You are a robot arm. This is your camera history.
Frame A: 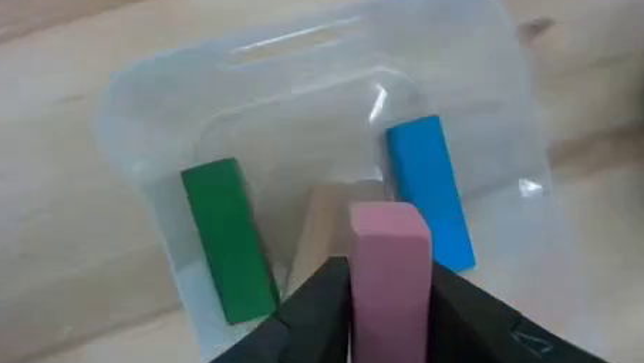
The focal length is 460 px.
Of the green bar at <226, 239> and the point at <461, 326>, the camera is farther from the green bar at <226, 239>.
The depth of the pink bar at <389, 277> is 84 millimeters.
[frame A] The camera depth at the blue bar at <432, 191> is 215 millimeters.
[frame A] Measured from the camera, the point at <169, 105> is 225 millimeters away.
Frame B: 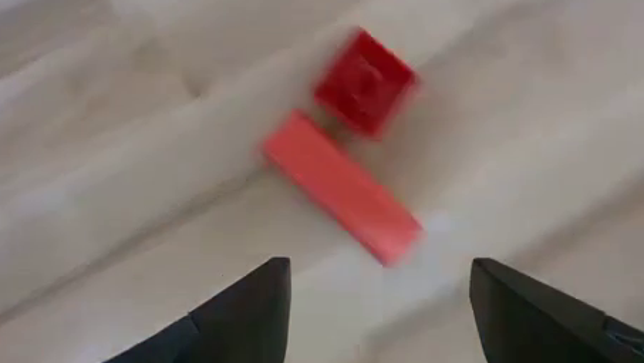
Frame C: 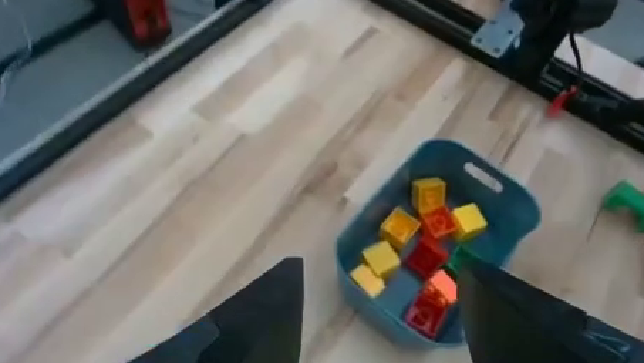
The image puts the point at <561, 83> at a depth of 662 millimeters.
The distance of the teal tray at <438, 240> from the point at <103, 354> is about 348 millimeters.
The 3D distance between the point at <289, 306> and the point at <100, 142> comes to 520 millimeters.
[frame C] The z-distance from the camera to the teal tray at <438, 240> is 498 millimeters.
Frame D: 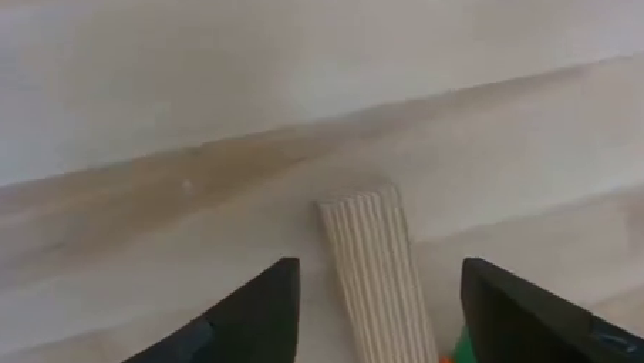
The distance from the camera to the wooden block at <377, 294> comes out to 140 millimeters.
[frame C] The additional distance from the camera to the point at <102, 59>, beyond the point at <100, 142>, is 1195 millimeters.
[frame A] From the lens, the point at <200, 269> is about 228 millimeters away.
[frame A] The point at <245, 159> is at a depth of 228 millimeters.
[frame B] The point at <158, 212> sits 202 millimeters from the camera.
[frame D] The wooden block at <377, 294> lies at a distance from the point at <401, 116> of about 55 millimeters.
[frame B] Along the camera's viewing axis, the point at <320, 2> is 195 millimeters out.
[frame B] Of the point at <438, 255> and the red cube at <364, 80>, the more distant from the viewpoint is the point at <438, 255>.
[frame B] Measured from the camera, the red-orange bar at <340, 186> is 191 millimeters away.
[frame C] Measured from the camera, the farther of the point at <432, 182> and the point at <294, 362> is the point at <432, 182>.
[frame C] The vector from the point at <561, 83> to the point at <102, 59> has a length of 1610 millimeters.
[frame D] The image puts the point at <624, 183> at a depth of 164 millimeters.
